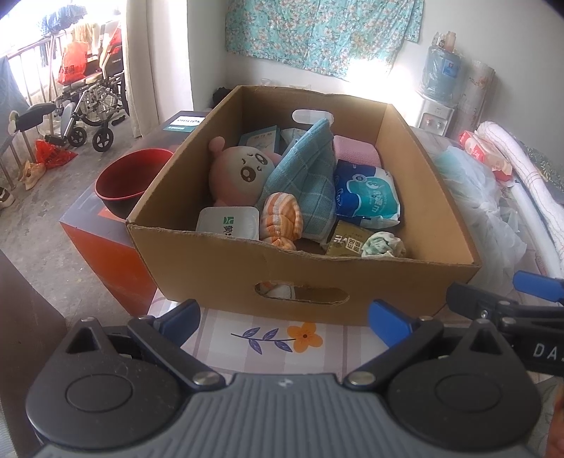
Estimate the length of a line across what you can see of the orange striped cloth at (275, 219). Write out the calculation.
Actual size ≈ 4.5 cm
Opposite edges: (260, 218), (303, 223)
Size in the image = √((303 - 260)² + (223 - 218)²) = 43 px
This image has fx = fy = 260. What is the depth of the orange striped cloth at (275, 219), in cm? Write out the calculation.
Depth = focal length × actual size / size in the image = 260 × 4.5 / 43 = 27.2 cm
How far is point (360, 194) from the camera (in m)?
0.330
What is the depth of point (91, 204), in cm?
43.7
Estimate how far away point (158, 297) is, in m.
0.274
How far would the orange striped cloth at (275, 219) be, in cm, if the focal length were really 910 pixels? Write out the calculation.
Depth = focal length × actual size / size in the image = 910 × 4.5 / 43 = 95.2 cm
